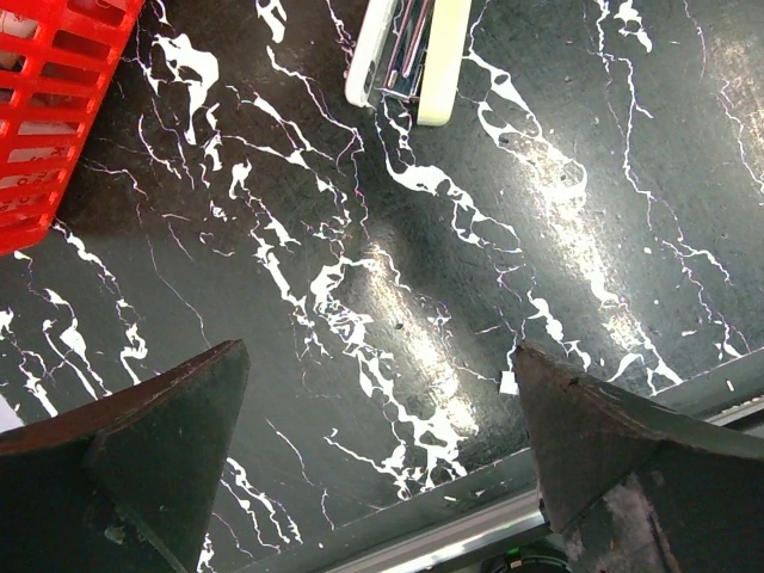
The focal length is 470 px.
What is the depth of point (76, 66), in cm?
21.6
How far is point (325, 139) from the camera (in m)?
0.255
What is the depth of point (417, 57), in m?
0.219
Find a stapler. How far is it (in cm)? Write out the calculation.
Position in the image: (420, 76)
Endpoints: (355, 47), (460, 65)
Size in pixels = sqrt((460 - 355)^2 + (65 - 47)^2) = 107 px
True size ≈ 5.0 cm
Distance = focal length * true size / size in pixels = 470 * 5.0 / 107 = 22.0 cm
